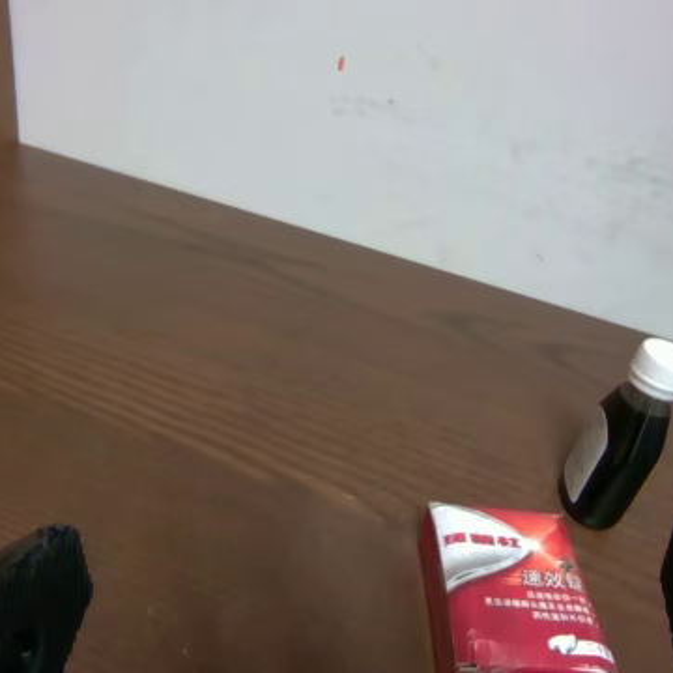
The Euclidean distance from the gripper fingertips to the dark bottle is 27 cm.
Compared with the jaws, the small red carton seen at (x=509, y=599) is off to the right.
The along-axis distance from the fingertips to the white cap works out to 20 cm.
